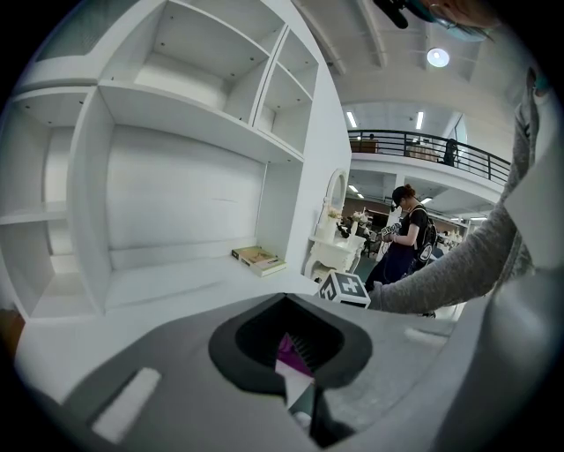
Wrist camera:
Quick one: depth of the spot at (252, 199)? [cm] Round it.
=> roughly 71 centimetres
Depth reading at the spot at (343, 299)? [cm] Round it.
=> roughly 18 centimetres
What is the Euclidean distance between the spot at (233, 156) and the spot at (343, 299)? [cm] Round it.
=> roughly 66 centimetres
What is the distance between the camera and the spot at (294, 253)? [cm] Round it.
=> roughly 123 centimetres
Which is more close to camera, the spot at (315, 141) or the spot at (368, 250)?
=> the spot at (315, 141)
